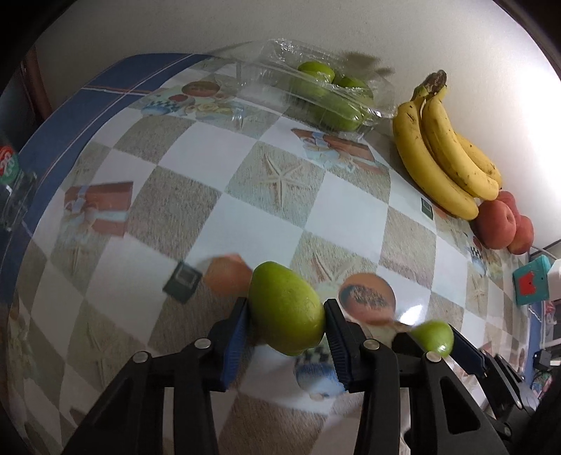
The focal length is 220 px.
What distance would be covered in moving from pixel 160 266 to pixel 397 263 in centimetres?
18.3

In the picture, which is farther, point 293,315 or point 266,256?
point 266,256

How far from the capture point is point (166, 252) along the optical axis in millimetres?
131

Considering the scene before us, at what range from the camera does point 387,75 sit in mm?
211

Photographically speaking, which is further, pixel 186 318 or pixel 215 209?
pixel 215 209

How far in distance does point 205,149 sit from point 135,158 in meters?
0.067

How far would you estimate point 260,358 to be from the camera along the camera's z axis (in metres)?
0.122

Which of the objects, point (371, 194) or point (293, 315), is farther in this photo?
point (371, 194)

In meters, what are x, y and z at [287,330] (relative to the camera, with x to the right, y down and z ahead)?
(0.002, 0.040, 0.097)

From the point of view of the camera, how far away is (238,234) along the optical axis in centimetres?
14.6

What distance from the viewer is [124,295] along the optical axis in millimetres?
115

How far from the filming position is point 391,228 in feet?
0.572

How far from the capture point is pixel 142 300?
0.386 ft

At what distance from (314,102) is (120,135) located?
206 millimetres

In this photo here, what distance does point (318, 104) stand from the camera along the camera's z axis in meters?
0.186

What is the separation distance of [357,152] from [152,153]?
0.201m

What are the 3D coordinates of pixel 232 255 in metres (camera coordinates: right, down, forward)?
(-0.034, 0.006, 0.141)

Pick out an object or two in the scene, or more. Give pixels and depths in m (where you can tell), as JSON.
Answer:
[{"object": "green mango", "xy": [280, 301], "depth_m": 0.101}, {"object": "clear plastic box", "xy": [266, 80]}, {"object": "teal box", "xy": [529, 283]}]
